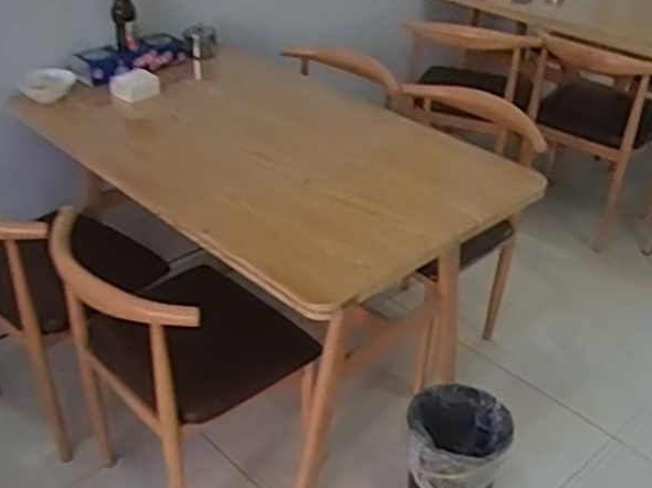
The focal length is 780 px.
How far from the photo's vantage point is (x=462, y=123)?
95.46 inches

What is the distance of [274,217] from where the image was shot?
1.553 m

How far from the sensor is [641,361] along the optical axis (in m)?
2.279

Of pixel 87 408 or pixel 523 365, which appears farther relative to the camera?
pixel 523 365

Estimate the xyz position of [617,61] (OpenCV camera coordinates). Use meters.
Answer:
(0.843, -0.527, 2.282)

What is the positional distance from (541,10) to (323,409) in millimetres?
1821

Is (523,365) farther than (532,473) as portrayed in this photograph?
Yes

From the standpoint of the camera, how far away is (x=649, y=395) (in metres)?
2.060

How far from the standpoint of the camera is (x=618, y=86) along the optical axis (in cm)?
267.2

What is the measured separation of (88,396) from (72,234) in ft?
1.440

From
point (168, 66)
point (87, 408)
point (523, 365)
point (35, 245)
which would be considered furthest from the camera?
point (523, 365)

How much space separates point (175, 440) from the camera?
1.423 metres

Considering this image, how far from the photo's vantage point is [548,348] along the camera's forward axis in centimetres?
221.9

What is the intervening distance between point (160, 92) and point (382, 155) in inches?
23.86

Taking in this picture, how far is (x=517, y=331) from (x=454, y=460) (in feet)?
2.607

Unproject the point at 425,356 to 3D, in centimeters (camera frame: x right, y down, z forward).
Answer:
(24.0, 27.4, 188.2)

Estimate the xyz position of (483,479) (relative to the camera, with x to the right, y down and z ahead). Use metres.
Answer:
(0.324, 0.486, 1.600)

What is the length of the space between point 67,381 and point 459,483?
0.858 metres

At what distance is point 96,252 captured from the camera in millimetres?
1453

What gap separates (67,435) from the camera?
5.722 ft

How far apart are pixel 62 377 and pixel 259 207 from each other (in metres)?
0.581

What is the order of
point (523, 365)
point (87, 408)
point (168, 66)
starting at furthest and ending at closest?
1. point (523, 365)
2. point (168, 66)
3. point (87, 408)
